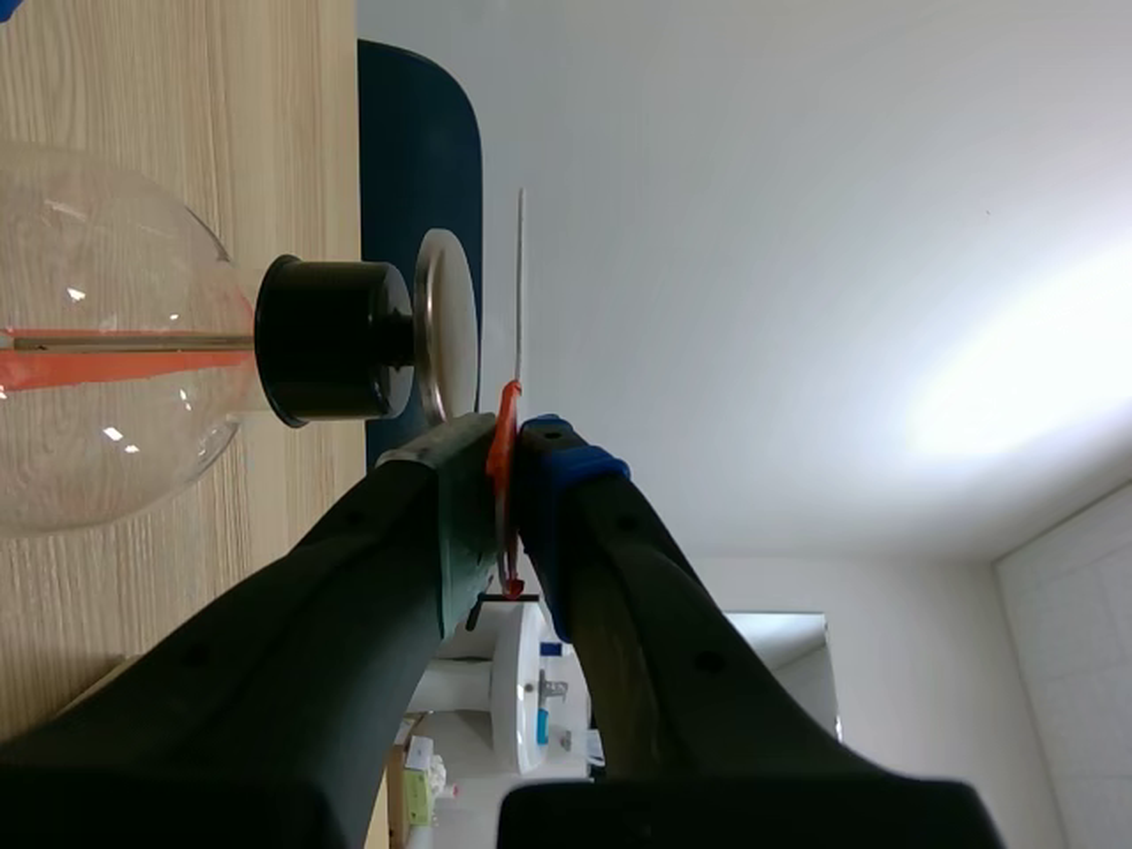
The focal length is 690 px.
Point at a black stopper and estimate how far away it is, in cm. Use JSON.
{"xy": [331, 319], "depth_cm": 14.7}
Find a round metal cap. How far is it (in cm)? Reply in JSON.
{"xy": [446, 340], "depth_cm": 15.5}
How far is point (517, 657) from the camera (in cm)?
214.0
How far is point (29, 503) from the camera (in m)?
0.15
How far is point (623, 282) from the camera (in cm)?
137.0
